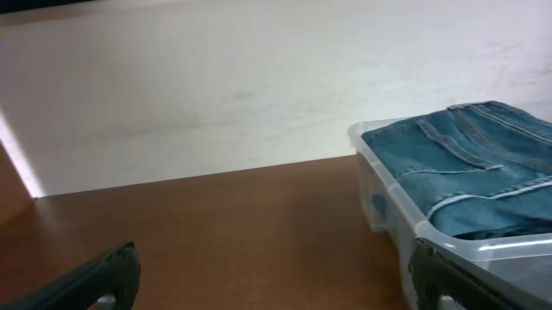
Prompt: What three-part shift, in the hand's frame, reaches the container seen at (514, 257)?
Response: right by 15.1cm, down by 6.3cm, forward by 5.9cm

Prompt: Please report the left/right offset of the blue garment seen at (464, 154) from the gripper.
Response: right by 20.1cm

Prompt: tcp to the blue garment seen at (464, 154) along the approach axis, how far
Response: around 19.7cm

